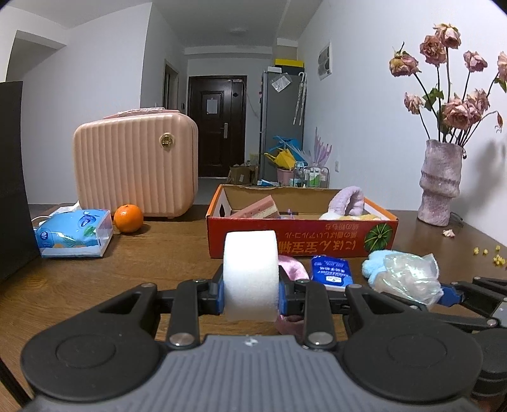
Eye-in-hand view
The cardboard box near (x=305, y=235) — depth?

361 millimetres

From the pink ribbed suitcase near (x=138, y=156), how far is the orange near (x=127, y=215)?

129 millimetres

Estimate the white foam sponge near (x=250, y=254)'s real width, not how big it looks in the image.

29 millimetres

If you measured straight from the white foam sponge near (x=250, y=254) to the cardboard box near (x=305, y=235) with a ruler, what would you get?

249 millimetres

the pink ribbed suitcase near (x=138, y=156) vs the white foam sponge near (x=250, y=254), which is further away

The pink ribbed suitcase

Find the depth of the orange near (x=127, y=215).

426 millimetres

